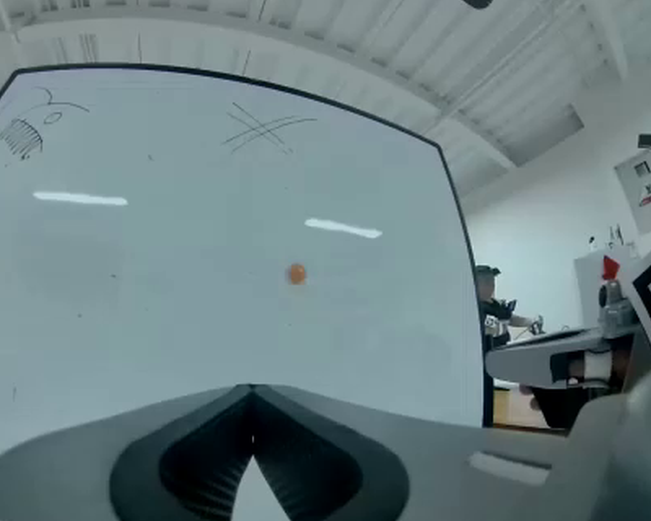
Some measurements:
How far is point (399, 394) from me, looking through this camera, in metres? 0.428 m
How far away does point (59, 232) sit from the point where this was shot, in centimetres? 22.3 cm
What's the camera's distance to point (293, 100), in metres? 0.593 m
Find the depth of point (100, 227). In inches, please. 10.3 in
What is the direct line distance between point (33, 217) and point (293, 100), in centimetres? 64.1 cm
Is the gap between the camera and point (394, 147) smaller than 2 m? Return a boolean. true
